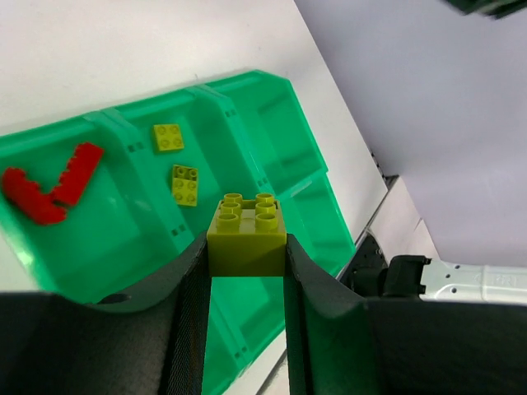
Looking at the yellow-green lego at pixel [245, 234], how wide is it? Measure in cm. 3.2cm
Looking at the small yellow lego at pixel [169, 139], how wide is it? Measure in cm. 3.1cm
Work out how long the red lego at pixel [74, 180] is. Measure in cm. 6.5cm
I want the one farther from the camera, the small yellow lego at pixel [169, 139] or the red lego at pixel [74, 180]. the small yellow lego
